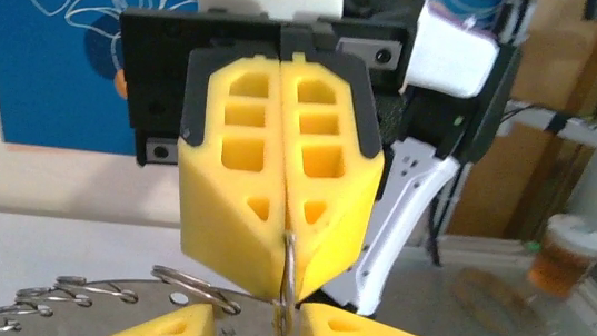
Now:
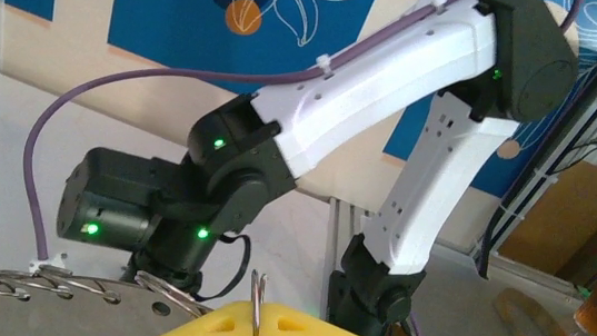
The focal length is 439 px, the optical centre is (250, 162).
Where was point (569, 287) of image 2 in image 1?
[517, 246]
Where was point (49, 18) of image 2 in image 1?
out of view
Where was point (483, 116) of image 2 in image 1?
moved
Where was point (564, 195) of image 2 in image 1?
[490, 157]
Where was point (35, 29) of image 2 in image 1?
out of view
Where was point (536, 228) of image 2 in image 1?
[475, 194]
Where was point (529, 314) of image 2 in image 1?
[487, 290]
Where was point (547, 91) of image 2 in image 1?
moved
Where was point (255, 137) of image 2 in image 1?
moved
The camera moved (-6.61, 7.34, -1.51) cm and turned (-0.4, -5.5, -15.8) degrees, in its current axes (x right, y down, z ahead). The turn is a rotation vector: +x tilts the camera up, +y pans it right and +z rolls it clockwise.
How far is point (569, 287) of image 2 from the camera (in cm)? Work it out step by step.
Same point in image 1: (517, 246)
Lens distortion: small
Without the rotation = (517, 246) rotated by (0.4, 5.5, 15.8) degrees = (542, 328)
Shift in y = 328 - 287 = 41 px
Pixels from centre = 328 - 162 = 166 px
Depth = (focal length * move down - pixels from centre * move ahead) / shift = (439 * 7.34 - 166 * (-1.51)) / 41 = (3222.26 - (-250.66)) / 41 = 3472.92 / 41 = 84.7 cm
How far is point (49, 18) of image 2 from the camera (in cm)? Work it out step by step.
Same point in image 1: out of view, so can't triangulate
Estimated depth ≈ 80.7 cm
